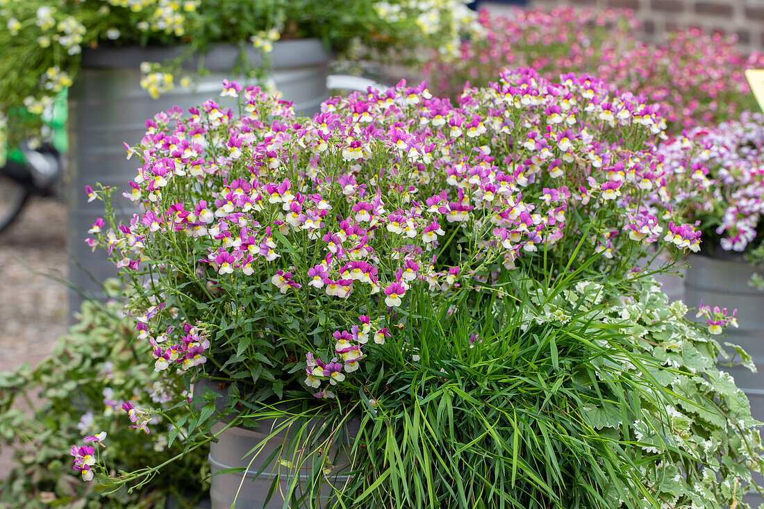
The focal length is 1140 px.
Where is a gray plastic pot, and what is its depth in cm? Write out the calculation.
Position in the image: (128, 112)
Opposite edges: (67, 190), (316, 39)
Apparent size = √((316 - 67)² + (190 - 39)²) = 291 px
Actual size ≈ 41.7 cm
Distance from the camera = focal length · actual size / apparent size = 1140 · 41.7 / 291 = 163.4 cm
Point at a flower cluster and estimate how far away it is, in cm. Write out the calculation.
Position in the image: (374, 215)
Opposite edges: (121, 266), (653, 156)
Apparent size = √((653 - 121)² + (266 - 156)²) = 543 px
Actual size ≈ 51.8 cm
Distance from the camera = focal length · actual size / apparent size = 1140 · 51.8 / 543 = 108.8 cm
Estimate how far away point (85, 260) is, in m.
1.700
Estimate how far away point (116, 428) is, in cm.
136.5
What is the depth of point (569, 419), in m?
1.022
